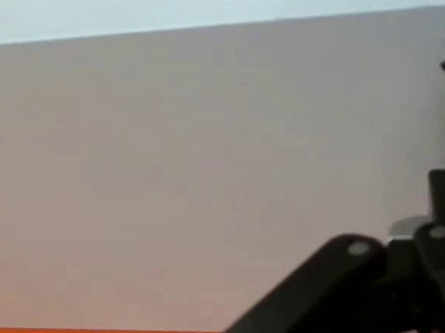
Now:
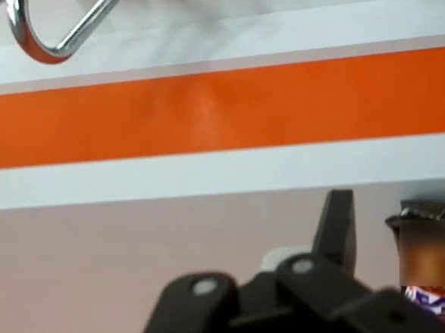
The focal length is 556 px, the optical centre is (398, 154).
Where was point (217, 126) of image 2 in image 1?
hidden
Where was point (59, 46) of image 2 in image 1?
out of view
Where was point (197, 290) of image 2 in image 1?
on the gripper
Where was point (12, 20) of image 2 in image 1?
out of view
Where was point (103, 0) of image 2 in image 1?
out of view
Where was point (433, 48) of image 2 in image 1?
out of view
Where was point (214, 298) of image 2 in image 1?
on the gripper
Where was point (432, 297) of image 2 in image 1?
out of view
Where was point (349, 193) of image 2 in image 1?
on the gripper
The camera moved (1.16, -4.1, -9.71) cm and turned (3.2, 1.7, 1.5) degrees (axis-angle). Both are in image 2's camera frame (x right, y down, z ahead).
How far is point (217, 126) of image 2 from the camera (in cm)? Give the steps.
In image 1: hidden, so can't triangulate
Depth ≈ 62.9 cm
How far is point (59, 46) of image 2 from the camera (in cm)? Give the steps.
In image 1: out of view, so can't triangulate
Depth ≈ 56.5 cm
